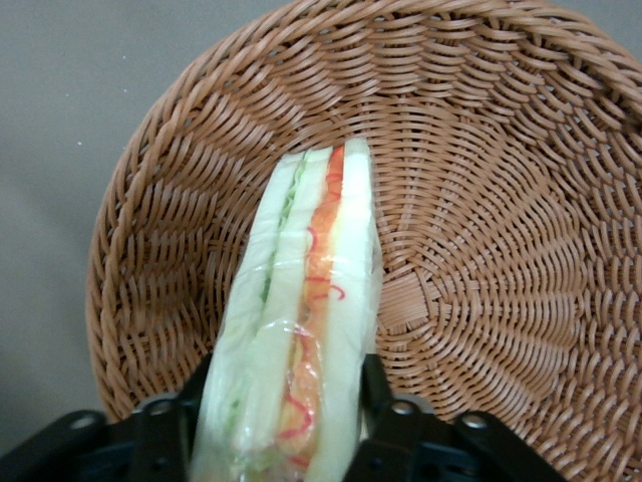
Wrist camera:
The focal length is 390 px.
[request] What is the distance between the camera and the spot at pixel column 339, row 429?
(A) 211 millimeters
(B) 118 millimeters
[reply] (B) 118 millimeters
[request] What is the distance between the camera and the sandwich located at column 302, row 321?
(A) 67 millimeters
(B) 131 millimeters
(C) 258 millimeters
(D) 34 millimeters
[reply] (B) 131 millimeters
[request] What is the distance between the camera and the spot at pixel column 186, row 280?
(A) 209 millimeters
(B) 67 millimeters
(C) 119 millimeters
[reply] (A) 209 millimeters
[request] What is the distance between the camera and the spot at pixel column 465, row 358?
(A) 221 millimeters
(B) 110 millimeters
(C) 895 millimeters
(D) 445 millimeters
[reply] (A) 221 millimeters
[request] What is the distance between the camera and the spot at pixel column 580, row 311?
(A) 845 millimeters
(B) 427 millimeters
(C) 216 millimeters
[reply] (C) 216 millimeters
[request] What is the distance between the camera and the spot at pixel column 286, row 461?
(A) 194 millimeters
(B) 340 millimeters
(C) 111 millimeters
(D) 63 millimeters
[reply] (C) 111 millimeters
